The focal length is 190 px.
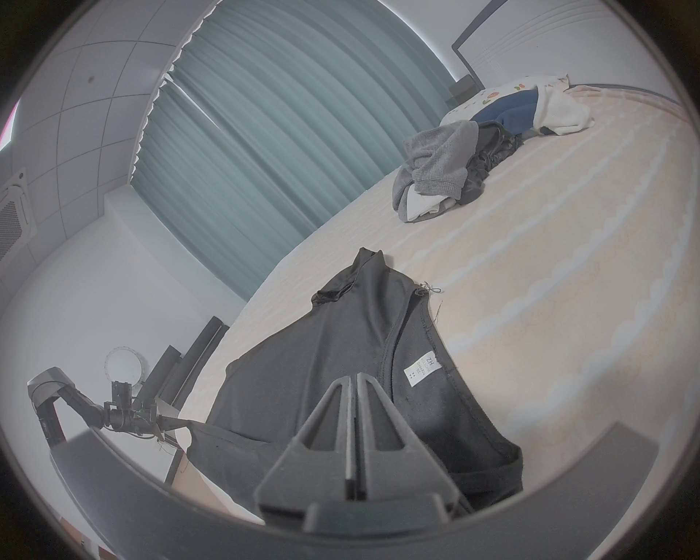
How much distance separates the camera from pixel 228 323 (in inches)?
88.16

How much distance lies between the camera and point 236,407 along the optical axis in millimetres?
308

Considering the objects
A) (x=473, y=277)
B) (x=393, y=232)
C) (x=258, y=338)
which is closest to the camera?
(x=473, y=277)

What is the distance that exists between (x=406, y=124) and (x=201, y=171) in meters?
1.99

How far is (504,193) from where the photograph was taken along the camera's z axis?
22.1 cm

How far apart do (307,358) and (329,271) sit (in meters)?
0.28

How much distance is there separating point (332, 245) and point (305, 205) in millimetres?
1116

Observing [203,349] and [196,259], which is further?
[196,259]

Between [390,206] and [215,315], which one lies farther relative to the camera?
[215,315]

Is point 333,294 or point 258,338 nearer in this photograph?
point 333,294

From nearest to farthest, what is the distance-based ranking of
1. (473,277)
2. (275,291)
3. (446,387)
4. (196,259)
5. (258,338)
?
(446,387) < (473,277) < (258,338) < (275,291) < (196,259)

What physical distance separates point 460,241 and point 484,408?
0.20 m

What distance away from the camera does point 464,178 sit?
0.26m

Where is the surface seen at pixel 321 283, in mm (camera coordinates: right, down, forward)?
(-72, 8, 485)

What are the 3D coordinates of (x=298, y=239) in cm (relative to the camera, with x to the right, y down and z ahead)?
(-52.0, -41.5, 185.1)

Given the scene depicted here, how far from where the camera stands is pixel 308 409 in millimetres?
191

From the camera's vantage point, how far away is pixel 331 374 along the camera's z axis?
0.21 metres

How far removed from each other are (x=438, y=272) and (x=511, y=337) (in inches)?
4.77

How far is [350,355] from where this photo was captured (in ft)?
0.71

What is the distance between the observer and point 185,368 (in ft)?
5.12

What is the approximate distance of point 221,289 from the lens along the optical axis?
231.2 centimetres

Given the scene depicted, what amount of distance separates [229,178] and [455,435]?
7.177 ft

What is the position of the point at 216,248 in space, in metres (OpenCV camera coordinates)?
(-1.642, -0.390, 2.021)
